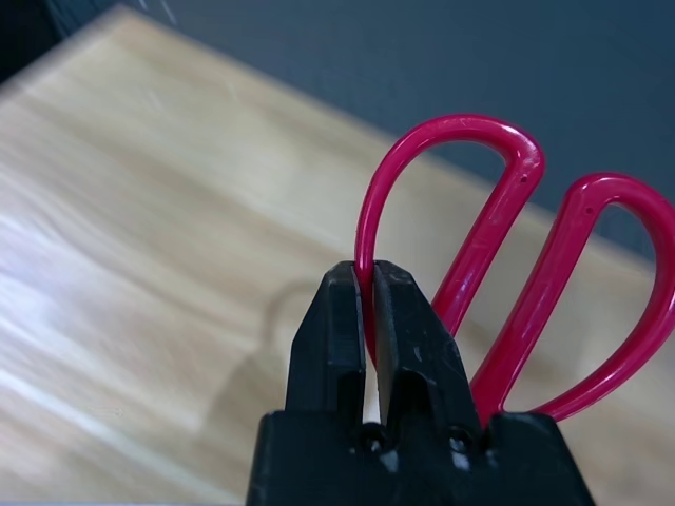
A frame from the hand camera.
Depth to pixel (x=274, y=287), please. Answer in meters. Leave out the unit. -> 0.229
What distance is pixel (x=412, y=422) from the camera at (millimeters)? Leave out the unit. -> 69
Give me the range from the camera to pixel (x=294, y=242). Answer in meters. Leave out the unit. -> 0.245
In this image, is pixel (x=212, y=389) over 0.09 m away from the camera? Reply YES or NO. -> YES
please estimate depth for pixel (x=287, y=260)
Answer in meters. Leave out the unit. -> 0.239
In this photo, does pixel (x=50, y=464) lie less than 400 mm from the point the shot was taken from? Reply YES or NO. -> YES
